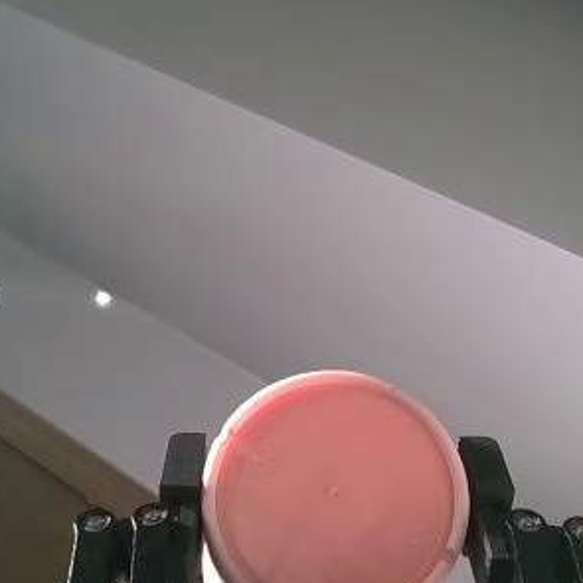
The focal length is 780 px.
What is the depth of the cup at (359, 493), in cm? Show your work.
Real span ≈ 5.4 cm
Edges: (202, 501), (467, 488)
Span in the image = √((467 − 202)² + (501 − 488)²) = 265 px
Distance from the camera = focal length × real span ÷ span in the image = 780 × 5.4 ÷ 265 = 15.9 cm
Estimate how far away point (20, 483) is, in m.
1.22
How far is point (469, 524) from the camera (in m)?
0.17
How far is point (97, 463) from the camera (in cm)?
121.2
